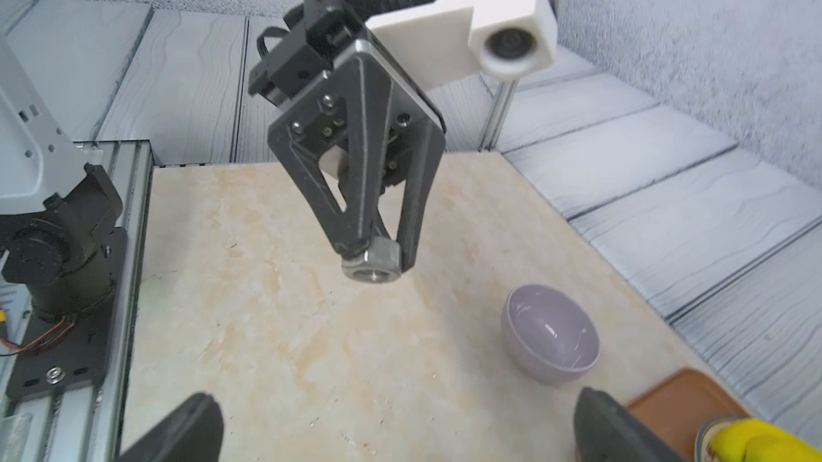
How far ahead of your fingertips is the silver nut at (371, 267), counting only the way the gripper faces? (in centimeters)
about 6 cm
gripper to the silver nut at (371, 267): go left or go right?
left
